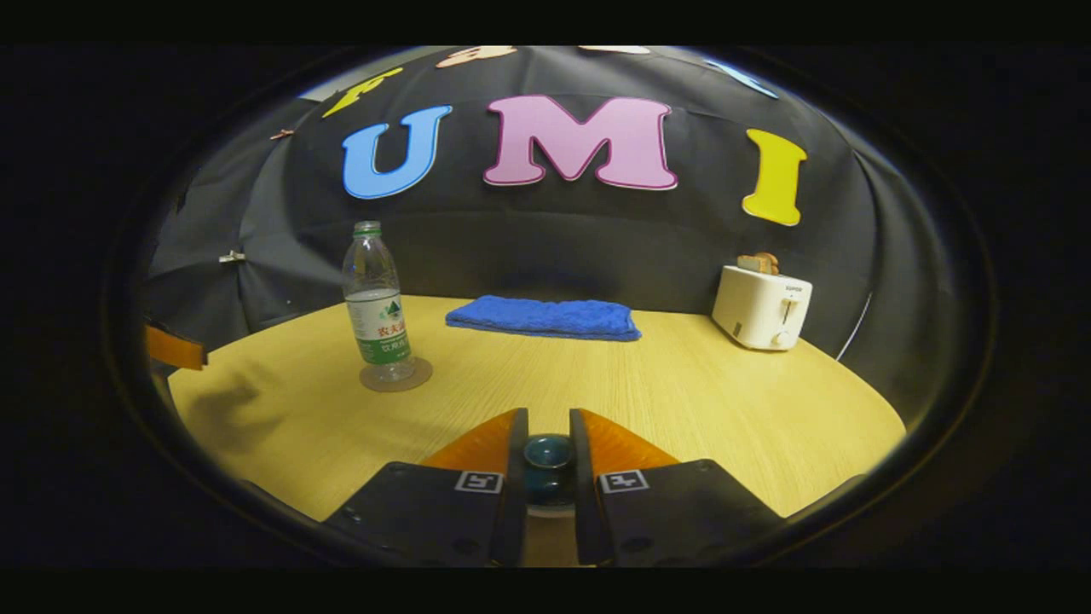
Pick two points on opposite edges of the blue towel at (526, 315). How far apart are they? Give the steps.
Real size ≈ 36.4 cm
Edge pixels: (448, 312), (632, 321)
Size in the image = √((632 - 448)² + (321 - 312)²) = 184 px
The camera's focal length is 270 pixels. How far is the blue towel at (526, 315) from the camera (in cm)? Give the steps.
Distance = focal length · real size / size in the image = 270 · 36.4 / 184 = 53.4 cm
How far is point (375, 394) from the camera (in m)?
0.262
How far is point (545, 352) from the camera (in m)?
0.409
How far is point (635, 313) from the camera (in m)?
0.607
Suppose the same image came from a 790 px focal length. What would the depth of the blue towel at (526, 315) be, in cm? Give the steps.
Distance = focal length · real size / size in the image = 790 · 36.4 / 184 = 156.3 cm
